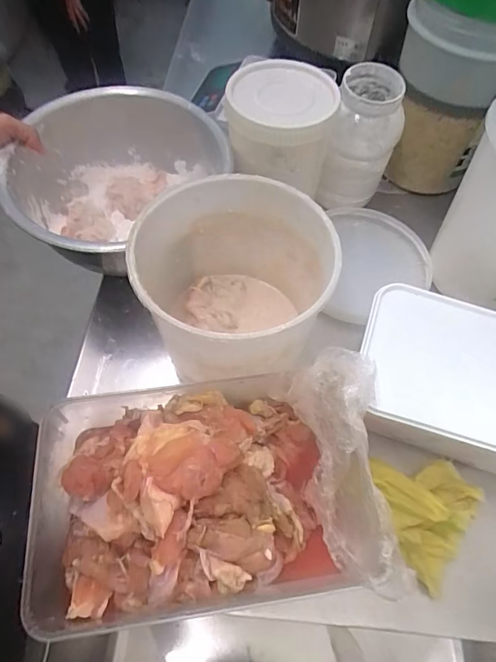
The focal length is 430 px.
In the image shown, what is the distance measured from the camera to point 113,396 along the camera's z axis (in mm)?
369

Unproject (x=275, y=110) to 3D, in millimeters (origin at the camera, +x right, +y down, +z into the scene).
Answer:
(28, -227, 442)

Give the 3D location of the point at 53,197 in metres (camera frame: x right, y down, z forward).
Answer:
(-0.242, -0.165, 0.533)

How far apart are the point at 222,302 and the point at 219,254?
0.05 meters

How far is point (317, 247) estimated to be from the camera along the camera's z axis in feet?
1.31

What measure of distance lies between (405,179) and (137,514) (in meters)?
0.54

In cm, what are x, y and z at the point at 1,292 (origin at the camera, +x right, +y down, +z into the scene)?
(-85.8, -13.4, 149.3)

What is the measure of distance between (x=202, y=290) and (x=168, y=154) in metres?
0.22

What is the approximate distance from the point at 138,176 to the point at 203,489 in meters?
0.43

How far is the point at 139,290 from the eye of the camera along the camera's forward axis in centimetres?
32.5

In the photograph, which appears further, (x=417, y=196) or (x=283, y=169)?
(x=417, y=196)

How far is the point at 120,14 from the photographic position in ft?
7.21

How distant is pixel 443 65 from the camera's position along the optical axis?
0.52 metres

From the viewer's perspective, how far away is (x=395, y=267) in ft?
1.82

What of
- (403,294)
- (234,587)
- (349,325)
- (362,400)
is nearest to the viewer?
(234,587)

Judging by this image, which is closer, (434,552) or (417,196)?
(434,552)

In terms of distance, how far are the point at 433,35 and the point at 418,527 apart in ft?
1.72

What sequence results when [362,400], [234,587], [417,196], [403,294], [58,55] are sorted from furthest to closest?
1. [58,55]
2. [417,196]
3. [403,294]
4. [362,400]
5. [234,587]

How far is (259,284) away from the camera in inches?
19.36

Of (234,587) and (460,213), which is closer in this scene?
(234,587)

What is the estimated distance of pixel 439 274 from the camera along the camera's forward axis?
52.4cm

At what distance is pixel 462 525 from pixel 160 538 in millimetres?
269

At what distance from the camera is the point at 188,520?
0.32 metres
